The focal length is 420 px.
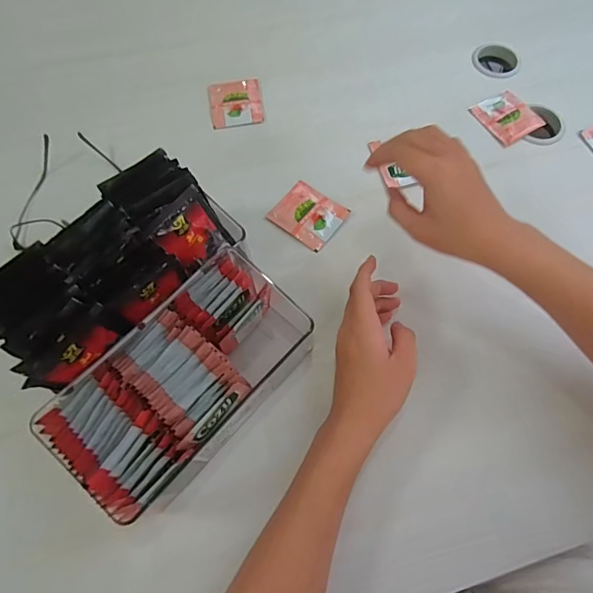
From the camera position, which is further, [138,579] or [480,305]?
[480,305]

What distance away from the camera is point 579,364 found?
386 millimetres

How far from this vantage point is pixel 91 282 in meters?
0.357

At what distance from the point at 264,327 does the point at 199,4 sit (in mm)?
738

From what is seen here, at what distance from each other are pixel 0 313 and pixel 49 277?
0.147 ft

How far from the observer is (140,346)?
0.353 meters

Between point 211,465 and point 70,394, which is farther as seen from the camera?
point 211,465

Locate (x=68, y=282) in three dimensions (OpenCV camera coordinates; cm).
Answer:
(-18.0, -1.2, 34.9)

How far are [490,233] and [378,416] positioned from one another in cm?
17.3

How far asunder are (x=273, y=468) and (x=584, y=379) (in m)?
0.311

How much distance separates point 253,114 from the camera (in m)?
0.542

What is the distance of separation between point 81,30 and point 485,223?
31.32 inches

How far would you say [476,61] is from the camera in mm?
569

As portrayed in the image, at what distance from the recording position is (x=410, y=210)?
1.203 ft

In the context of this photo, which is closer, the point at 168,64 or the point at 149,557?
the point at 149,557

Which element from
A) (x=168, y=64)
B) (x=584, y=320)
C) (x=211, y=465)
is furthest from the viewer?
(x=168, y=64)

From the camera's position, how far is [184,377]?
1.126 ft

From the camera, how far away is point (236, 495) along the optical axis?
0.401 metres

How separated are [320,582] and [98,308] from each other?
271 millimetres

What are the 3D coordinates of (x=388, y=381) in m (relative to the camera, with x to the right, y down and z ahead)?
(0.078, 0.070, 0.346)

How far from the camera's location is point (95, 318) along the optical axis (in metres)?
0.335

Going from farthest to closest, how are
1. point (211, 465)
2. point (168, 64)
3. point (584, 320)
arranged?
1. point (168, 64)
2. point (211, 465)
3. point (584, 320)

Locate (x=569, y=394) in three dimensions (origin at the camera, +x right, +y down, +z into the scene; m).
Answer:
(0.267, 0.095, 0.391)
